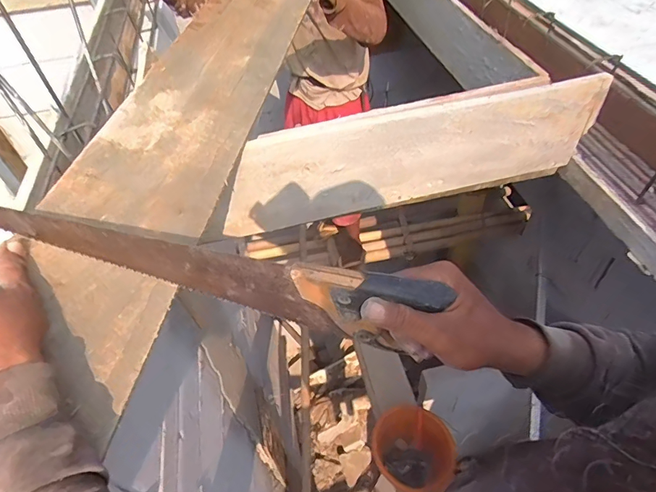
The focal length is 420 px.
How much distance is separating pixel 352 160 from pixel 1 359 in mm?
532

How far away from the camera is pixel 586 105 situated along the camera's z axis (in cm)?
75.0

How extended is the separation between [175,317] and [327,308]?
617 millimetres

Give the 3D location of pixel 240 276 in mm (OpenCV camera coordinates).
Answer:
(-83, 29, 399)

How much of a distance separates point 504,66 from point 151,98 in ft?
2.49

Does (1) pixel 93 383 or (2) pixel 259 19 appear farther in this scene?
(2) pixel 259 19

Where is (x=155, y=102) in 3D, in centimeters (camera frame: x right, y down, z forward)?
(-25.0, -20.8, 60.9)

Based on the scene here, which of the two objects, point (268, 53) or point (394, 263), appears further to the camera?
point (394, 263)

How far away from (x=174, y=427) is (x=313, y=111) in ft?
4.10

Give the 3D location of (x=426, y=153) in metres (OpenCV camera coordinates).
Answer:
(0.172, -0.162, 0.737)

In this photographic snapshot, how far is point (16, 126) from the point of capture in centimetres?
190.5

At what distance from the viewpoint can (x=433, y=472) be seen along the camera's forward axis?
140.7 cm

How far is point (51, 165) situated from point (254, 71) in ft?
1.19

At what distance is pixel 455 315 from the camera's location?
1.133ft

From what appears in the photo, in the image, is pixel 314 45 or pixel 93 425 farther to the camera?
pixel 314 45

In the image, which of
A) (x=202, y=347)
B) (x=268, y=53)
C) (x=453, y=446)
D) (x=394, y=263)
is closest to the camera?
(x=268, y=53)

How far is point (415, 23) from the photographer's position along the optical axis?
136.3 centimetres

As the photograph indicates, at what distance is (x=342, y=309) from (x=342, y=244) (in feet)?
6.28

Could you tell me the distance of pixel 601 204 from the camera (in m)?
0.77

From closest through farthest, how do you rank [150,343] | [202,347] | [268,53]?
[150,343], [268,53], [202,347]

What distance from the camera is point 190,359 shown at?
95.8cm

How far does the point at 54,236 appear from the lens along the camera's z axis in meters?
0.42

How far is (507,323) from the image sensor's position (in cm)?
37.7
